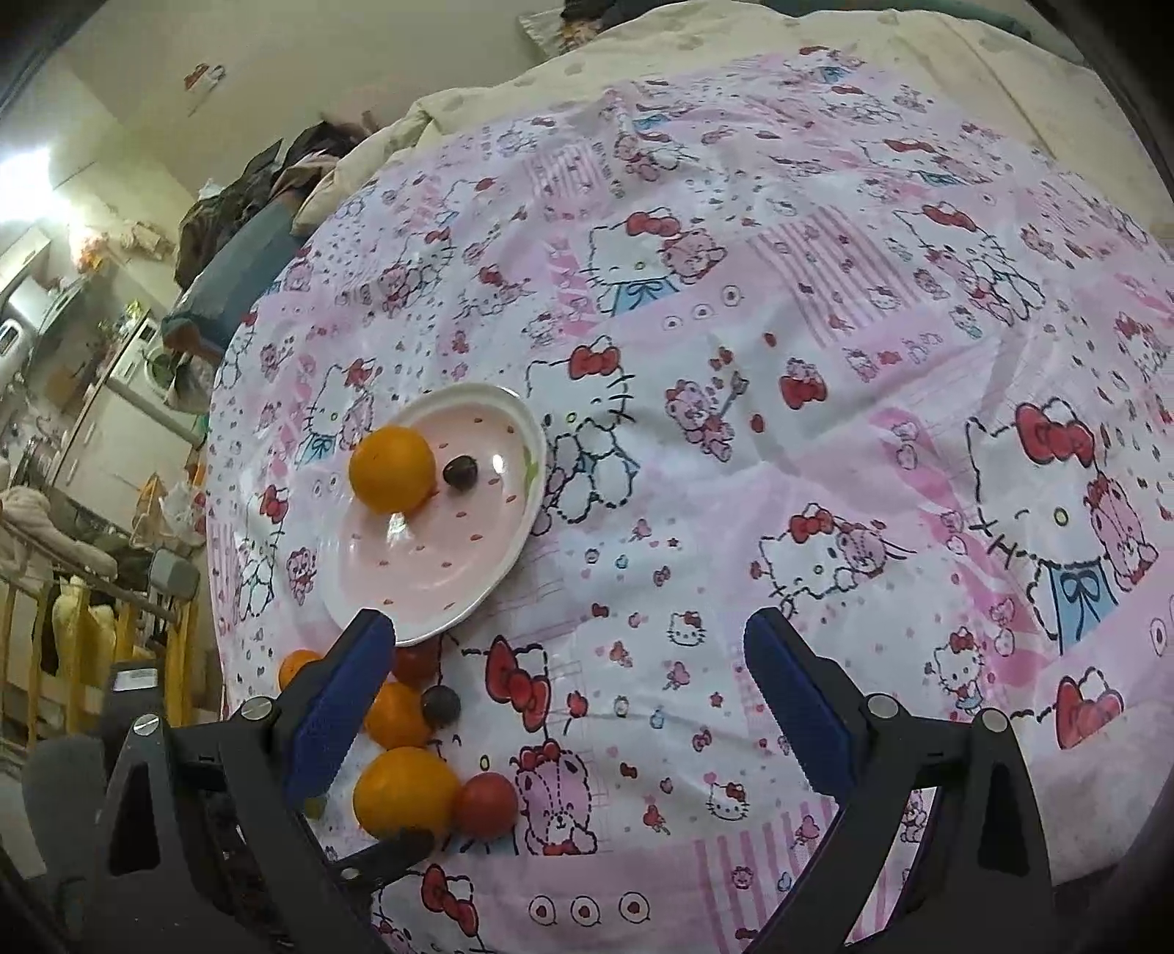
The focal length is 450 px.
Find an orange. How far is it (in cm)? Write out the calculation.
Position in the image: (393, 465)
Edges: (392, 425), (392, 512)
Apparent size = 512 - 425 = 87 px
Physical size ≈ 6.1 cm
Distance from the camera = focal length · physical size / apparent size = 450 · 6.1 / 87 = 31.6 cm
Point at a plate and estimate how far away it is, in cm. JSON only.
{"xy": [425, 568], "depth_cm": 29.1}
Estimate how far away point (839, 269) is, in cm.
23.1
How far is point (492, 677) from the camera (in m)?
0.23
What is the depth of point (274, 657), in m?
0.29
